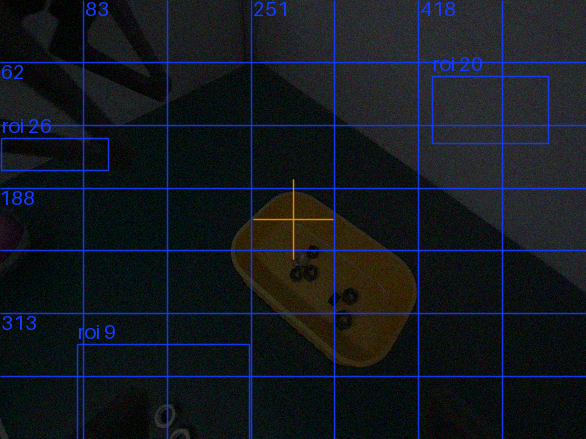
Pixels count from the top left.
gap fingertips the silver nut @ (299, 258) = 384 mm
